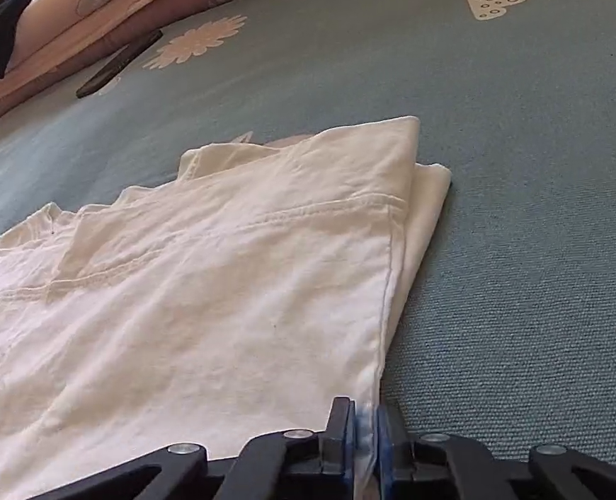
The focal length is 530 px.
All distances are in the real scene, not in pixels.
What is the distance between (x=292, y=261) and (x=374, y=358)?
7.3 cm

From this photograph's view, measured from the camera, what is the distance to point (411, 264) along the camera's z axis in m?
0.209

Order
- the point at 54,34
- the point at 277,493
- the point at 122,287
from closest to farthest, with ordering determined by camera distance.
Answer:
1. the point at 277,493
2. the point at 122,287
3. the point at 54,34

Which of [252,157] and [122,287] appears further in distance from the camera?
[252,157]

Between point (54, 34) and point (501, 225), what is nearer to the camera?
point (501, 225)

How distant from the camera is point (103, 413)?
0.217m

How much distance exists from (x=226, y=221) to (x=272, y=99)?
0.158 metres

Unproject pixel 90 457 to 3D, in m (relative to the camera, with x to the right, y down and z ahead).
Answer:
(-0.094, 0.085, 0.198)

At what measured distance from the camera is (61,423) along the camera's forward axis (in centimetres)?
22.2

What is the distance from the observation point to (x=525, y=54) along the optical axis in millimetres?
313

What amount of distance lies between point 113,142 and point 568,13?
1.378ft

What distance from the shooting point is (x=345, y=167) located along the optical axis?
25.2 cm

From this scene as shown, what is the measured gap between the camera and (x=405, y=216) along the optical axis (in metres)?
0.227

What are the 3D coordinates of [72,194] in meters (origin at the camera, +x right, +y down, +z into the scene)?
(-0.212, -0.053, 0.441)

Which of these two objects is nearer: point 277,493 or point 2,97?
point 277,493

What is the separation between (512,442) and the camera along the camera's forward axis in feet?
0.480

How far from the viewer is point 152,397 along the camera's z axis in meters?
0.211

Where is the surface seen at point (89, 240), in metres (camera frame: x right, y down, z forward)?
(-0.155, -0.009, 0.352)

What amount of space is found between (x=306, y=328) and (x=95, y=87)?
2.138ft

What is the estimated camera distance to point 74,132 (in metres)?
0.578

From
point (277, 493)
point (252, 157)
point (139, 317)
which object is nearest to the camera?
point (277, 493)

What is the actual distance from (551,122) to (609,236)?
0.090 metres

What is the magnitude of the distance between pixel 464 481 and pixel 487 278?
0.434 ft
